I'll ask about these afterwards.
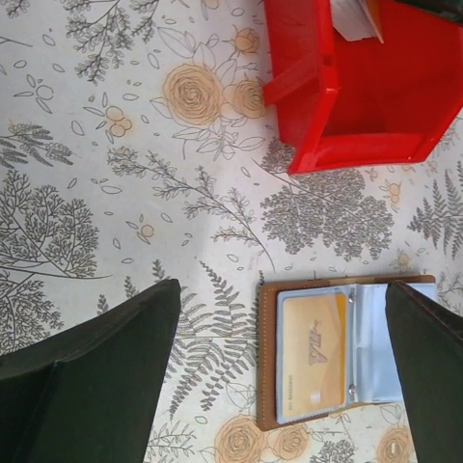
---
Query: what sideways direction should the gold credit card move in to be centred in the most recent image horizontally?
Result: left
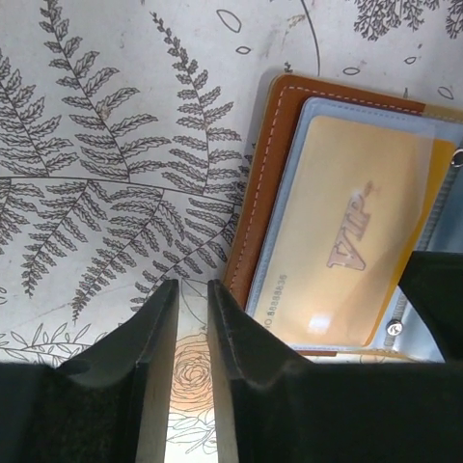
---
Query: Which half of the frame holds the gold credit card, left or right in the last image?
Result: right
